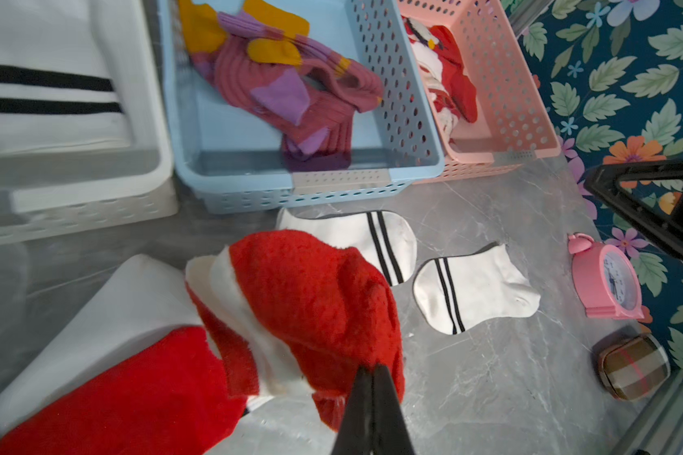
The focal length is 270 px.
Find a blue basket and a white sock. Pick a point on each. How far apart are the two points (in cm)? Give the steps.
Blue basket: at (226, 144), depth ≈ 25.7 cm
White sock: at (468, 290), depth ≈ 33.5 cm
Gap in the image plane ≈ 29.2 cm
Depth gap = 33.5 − 25.7 = 7.8 cm
Straight-line distance = √(gap in the image plane² + depth gap²) = √(29.2² + 7.8²) = 30.2 cm
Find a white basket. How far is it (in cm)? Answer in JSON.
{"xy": [74, 191], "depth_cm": 13.8}
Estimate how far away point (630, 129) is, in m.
0.51
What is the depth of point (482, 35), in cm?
43.0
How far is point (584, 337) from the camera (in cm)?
41.3
